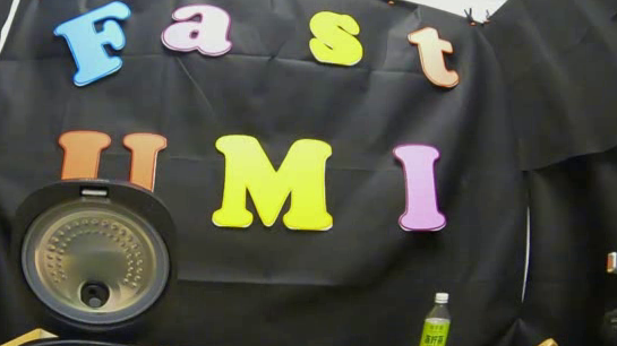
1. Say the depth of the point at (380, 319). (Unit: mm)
Close to 941 mm.
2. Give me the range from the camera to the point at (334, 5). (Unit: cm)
It's roughly 113.1 cm from the lens.
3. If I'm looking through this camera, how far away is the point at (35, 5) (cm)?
Maybe 88.3 cm.
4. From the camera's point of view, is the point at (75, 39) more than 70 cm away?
Yes.
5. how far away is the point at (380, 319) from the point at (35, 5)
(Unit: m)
My estimate is 1.622 m.
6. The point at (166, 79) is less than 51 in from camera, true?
Yes.
